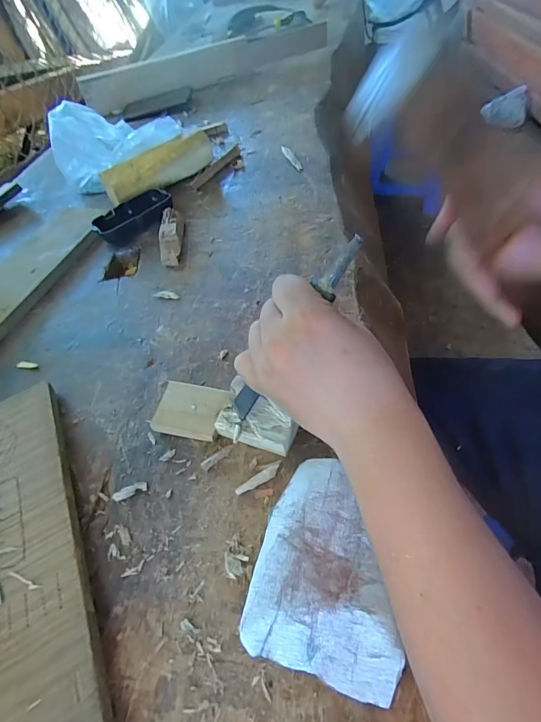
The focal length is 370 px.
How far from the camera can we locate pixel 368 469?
21.2cm

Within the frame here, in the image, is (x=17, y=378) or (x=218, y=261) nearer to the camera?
(x=17, y=378)

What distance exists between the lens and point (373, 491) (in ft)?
0.68

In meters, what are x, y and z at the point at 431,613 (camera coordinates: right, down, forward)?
(0.074, 0.115, 0.169)

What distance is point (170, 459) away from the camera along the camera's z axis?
0.968 ft

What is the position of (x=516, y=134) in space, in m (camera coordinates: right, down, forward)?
(1.170, -1.077, 1.756)

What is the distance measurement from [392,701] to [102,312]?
0.41 metres

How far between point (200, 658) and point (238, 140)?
72.7 cm

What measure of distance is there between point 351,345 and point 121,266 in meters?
0.38

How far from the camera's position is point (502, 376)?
0.45 meters

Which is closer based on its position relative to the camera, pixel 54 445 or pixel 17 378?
pixel 54 445

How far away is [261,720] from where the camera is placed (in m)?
0.19

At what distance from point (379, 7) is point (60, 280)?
54.93 inches

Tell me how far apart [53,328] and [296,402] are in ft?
1.04

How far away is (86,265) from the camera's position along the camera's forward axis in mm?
477

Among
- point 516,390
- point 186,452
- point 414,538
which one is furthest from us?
point 516,390

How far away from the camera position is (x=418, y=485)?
193 mm

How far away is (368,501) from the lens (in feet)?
0.68

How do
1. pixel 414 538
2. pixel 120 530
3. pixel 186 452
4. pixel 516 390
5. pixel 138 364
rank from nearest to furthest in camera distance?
pixel 414 538
pixel 120 530
pixel 186 452
pixel 138 364
pixel 516 390

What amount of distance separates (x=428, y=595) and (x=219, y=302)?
0.31m

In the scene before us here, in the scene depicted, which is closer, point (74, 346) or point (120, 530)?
point (120, 530)

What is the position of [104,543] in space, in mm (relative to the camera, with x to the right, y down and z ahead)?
(-117, 129, 261)

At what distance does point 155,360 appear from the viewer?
36.3 cm
